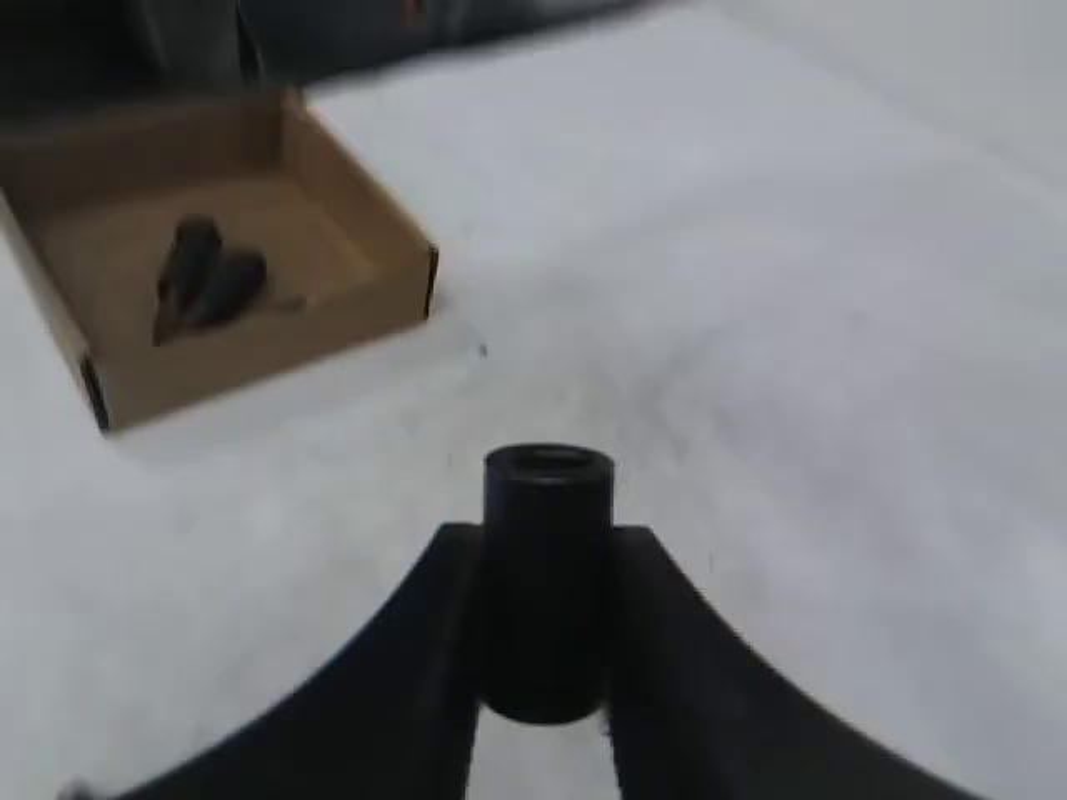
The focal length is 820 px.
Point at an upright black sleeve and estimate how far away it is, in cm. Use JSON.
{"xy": [547, 584], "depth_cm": 10.3}
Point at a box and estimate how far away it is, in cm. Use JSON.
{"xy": [334, 340], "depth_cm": 36.6}
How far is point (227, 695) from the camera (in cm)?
25.8
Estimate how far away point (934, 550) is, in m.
0.35
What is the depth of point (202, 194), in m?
0.44
